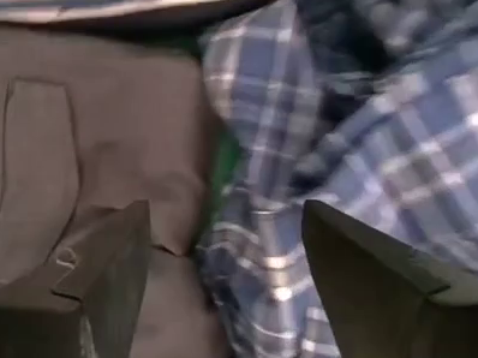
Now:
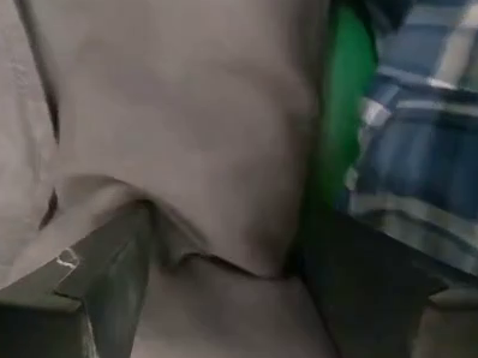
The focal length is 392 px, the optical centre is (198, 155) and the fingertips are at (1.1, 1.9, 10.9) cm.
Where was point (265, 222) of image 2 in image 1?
[181, 232]
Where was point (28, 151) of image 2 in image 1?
[64, 189]
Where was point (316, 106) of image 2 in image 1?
[206, 188]
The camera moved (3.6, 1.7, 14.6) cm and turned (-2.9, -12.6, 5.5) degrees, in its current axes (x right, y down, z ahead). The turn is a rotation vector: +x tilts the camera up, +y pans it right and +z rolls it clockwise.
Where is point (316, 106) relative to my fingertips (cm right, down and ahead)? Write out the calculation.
Same point in image 1: (206, 188)
Lens distortion: small
Corrected for the turn = (206, 188) rotated by (2.9, 12.6, -5.5) degrees = (296, 164)
Disparity in y = 164 − 106 = 58 px
Pixels from centre = 164 − 155 = 9 px
Depth = (focal length × move down − pixels from centre × move ahead) / disparity = (392 × 1.7 − 9 × 14.6) / 58 = (666.4 − 131.4) / 58 = 535 / 58 = 9.2 cm
Right of the camera = (x − centre x) × depth / focal length = (316 − 198) × 9.2 / 392 = 2.8 cm
Down from the camera = (y − centre y) × depth / focal length = (106 − 155) × 9.2 / 392 = -1.1 cm
Offset = (right, down, depth) − fingertips = (2.8, -1.1, 9.2) − (1.1, 1.9, 10.9) = (1.7, -3.0, -1.7) cm
Between the fingers? no
